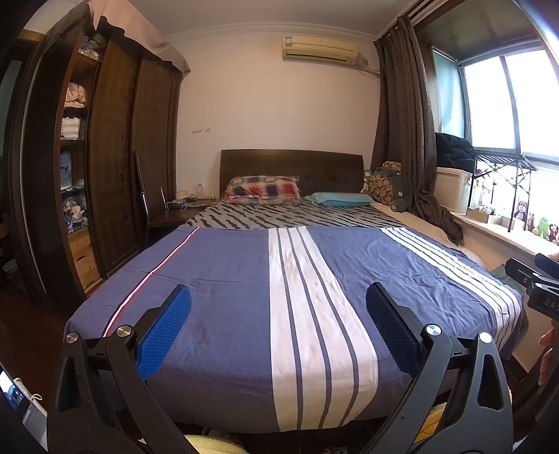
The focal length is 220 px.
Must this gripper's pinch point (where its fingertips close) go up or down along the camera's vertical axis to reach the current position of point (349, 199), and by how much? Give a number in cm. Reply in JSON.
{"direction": "up", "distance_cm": 25.5}

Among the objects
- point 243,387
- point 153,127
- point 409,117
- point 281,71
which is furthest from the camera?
point 281,71

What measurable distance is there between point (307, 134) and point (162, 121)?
1.510m

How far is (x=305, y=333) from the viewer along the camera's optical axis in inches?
15.97

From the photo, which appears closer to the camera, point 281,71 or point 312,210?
point 312,210

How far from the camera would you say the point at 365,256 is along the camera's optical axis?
0.794 meters

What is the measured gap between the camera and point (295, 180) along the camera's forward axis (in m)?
2.047

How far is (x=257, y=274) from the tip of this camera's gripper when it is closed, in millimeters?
547

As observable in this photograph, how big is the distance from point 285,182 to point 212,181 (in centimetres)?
85.9

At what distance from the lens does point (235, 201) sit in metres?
1.771

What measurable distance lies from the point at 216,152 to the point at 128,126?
3.319 feet

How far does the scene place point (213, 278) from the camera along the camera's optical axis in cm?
62.2

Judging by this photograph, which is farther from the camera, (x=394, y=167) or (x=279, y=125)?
(x=279, y=125)

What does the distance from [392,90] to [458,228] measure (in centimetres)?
148.4

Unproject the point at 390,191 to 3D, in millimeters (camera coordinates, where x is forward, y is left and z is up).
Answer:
(1754, -991, 305)

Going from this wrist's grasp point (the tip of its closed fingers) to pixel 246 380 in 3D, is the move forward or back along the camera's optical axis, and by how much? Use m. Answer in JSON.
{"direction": "forward", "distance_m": 0.174}

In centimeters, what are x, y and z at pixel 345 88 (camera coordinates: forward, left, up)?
(193.7, -70.3, 150.0)

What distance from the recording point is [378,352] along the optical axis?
1.110 feet

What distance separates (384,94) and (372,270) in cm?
208.3

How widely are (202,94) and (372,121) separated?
191.1 centimetres

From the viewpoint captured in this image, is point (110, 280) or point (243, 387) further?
point (110, 280)

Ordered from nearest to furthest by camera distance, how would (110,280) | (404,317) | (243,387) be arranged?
(404,317)
(243,387)
(110,280)

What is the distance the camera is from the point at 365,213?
62.67 inches

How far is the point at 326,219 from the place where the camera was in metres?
1.375

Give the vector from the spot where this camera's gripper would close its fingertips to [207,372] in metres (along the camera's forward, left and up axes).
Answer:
(0.174, 0.132, -0.229)

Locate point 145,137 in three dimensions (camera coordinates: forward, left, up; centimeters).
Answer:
(149.9, 118.7, 76.9)

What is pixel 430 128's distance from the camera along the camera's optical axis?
125.8 centimetres
